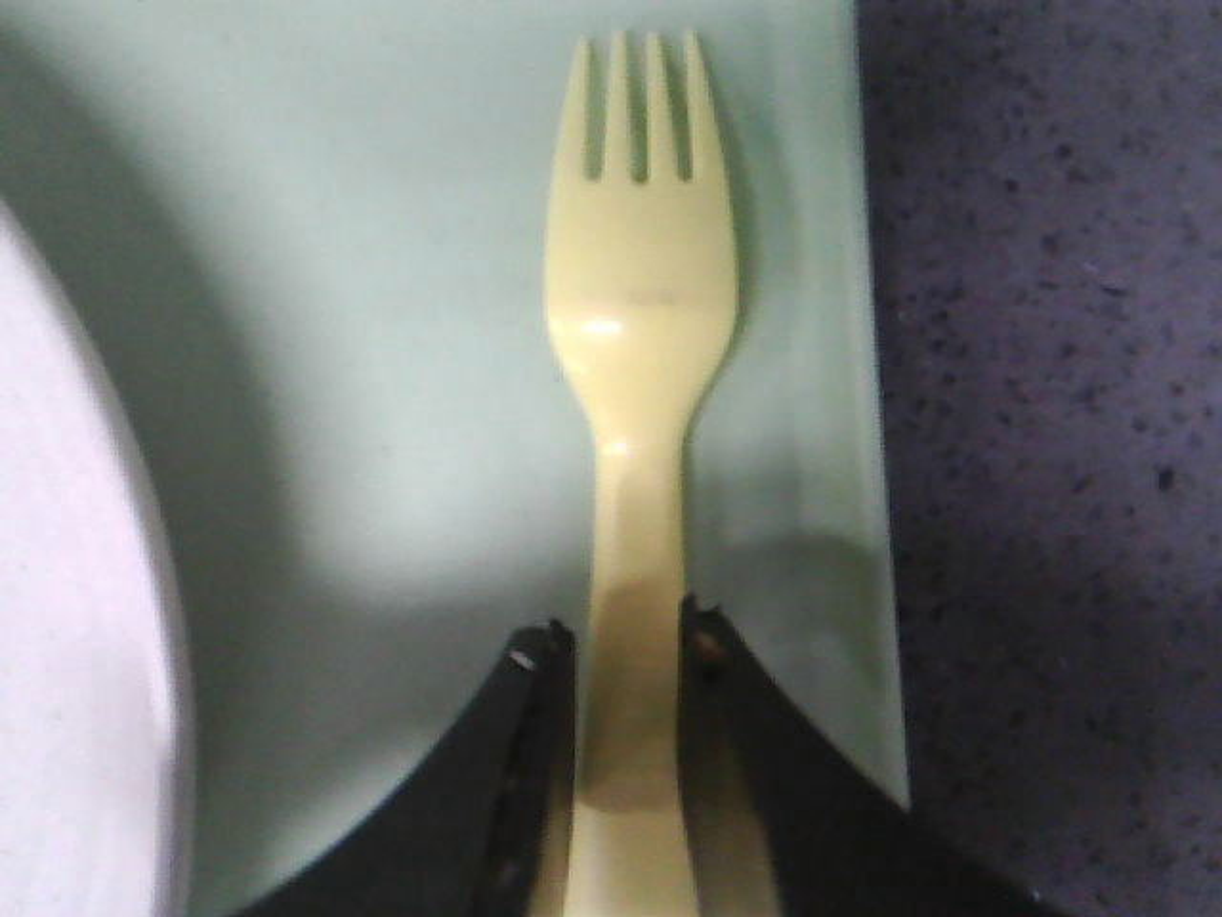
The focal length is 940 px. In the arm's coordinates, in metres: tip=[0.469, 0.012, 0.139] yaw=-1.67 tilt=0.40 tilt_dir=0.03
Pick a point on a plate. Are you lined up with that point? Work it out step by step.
Plate: pixel (287, 199)
Where the gripper would land: (631, 680)
Offset right in the image ≈ -0.049 m
Offset up in the image ≈ 0.067 m
Image right, in the arm's axes = (cos(yaw), sin(yaw)) = (cos(-1.67), sin(-1.67)) = (-0.099, -0.995)
Image up, in the arm's axes = (-sin(yaw), cos(yaw)) = (0.995, -0.099)
Move = offset right × image right + offset up × image up = -0.049 × (-0.099, -0.995) + 0.067 × (0.995, -0.099) = (0.072, 0.042) m
Target = tip + move = (0.469, 0.012) + (0.072, 0.042) = (0.541, 0.054) m
Distance to move = √(0.072² + 0.042²) = 0.083 m
Lined up (within 0.02 m)? 0.083 ≥ 0.02, so no
